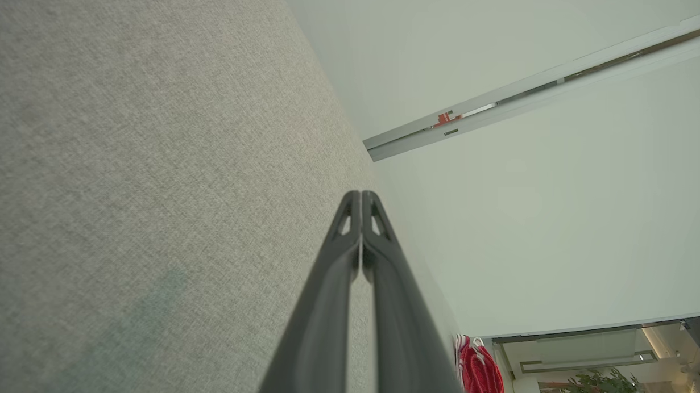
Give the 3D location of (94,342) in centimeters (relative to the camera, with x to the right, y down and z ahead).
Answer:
(-10.4, 6.0, 11.0)

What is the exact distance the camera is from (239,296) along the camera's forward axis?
169mm

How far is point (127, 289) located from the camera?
0.123 m

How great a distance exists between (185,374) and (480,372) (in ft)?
1.882

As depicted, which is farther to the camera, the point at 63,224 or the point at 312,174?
the point at 312,174

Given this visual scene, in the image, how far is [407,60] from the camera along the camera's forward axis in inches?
24.36

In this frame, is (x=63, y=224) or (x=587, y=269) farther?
(x=587, y=269)

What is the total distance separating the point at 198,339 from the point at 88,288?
5.6cm

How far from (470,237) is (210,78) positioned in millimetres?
864

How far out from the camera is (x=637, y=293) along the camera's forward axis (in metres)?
0.861

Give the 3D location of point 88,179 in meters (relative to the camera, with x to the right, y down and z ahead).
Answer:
(-0.116, -0.007, 0.119)

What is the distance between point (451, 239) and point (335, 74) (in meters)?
0.613

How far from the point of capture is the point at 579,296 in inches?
36.24

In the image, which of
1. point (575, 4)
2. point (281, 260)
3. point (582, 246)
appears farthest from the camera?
point (582, 246)

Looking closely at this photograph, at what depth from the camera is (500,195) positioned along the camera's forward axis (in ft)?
2.524

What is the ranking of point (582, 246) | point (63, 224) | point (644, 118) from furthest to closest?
point (582, 246)
point (644, 118)
point (63, 224)

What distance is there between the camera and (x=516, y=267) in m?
0.906

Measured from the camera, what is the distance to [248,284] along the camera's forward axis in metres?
0.176

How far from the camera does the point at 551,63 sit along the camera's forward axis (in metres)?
0.556

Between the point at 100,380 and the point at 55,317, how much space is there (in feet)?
0.104

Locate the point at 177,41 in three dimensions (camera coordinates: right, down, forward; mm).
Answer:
(-114, -103, 174)

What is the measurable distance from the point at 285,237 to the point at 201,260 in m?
0.068

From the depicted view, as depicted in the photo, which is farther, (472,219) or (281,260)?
(472,219)
